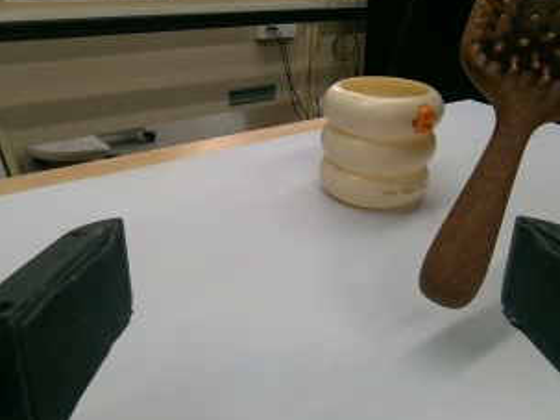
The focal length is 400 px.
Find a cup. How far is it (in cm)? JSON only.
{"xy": [381, 110], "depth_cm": 30.8}
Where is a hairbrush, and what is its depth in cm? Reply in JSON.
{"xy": [559, 41], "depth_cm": 18.6}
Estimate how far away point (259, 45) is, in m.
1.53
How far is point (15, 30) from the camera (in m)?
0.89
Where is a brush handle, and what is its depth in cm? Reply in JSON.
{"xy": [455, 267], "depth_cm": 19.9}
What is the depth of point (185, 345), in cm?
22.5
